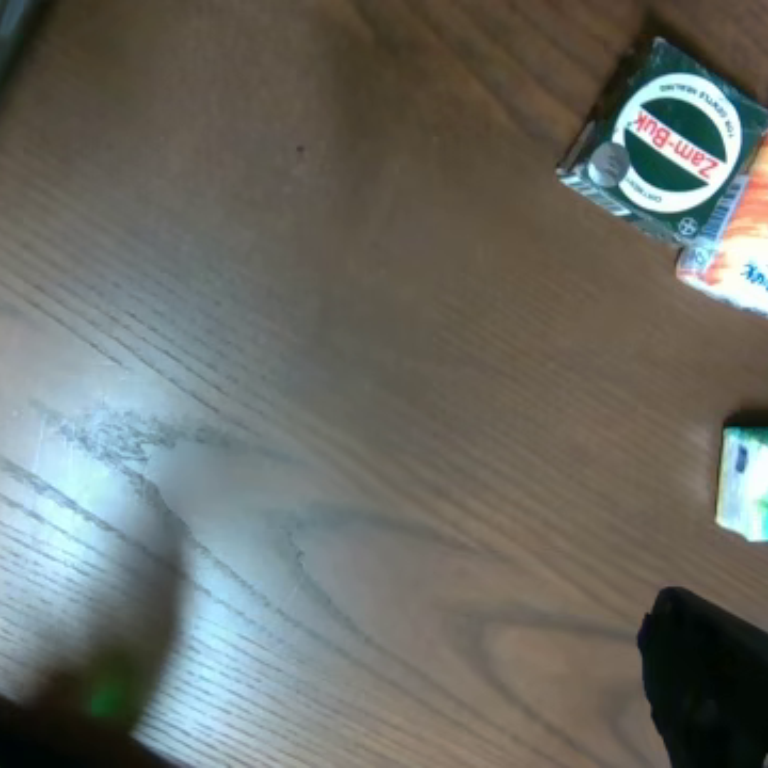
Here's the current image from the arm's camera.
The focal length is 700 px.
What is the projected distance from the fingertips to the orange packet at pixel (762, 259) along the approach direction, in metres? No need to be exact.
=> 0.22 metres.
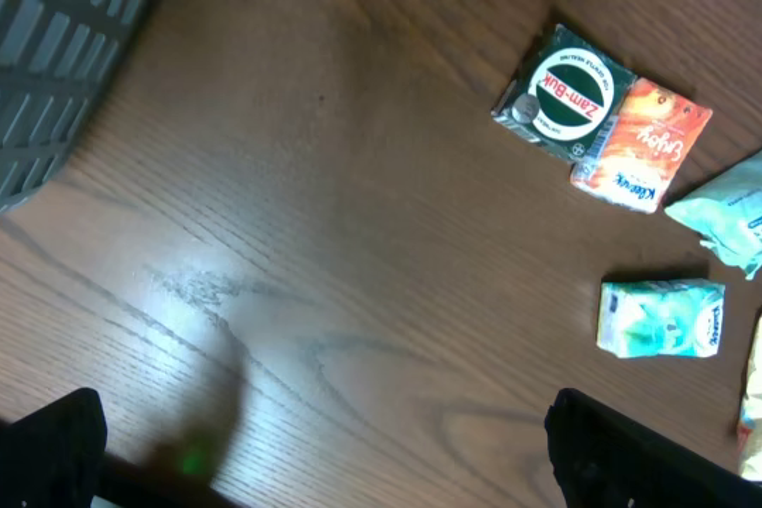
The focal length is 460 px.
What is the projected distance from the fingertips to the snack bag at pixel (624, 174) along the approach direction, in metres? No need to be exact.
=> 0.22 metres.
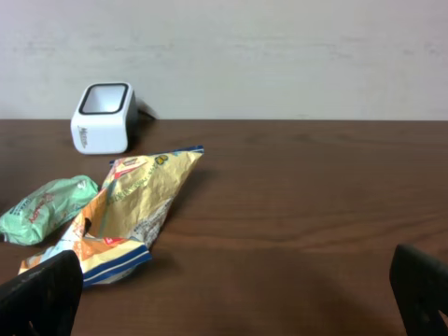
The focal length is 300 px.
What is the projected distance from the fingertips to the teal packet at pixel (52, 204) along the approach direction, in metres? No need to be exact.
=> 0.22 metres.
